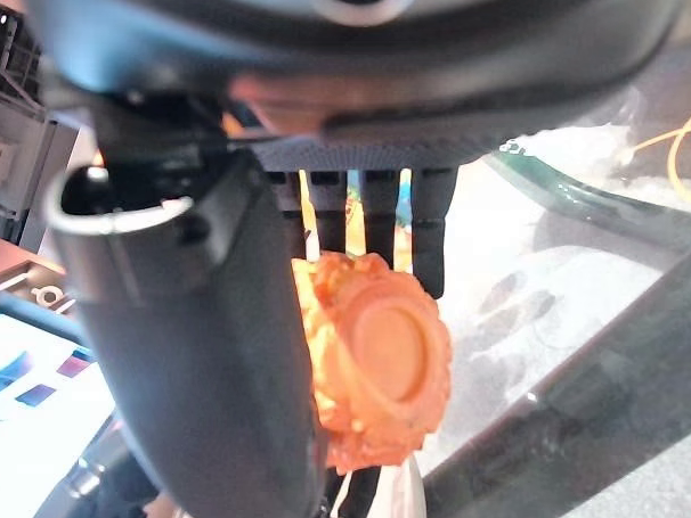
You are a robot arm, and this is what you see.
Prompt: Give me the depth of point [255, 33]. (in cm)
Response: Roughly 4.2 cm from the viewpoint.

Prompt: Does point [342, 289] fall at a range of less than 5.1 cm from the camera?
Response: No.

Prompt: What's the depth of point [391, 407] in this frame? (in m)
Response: 0.105 m or so.

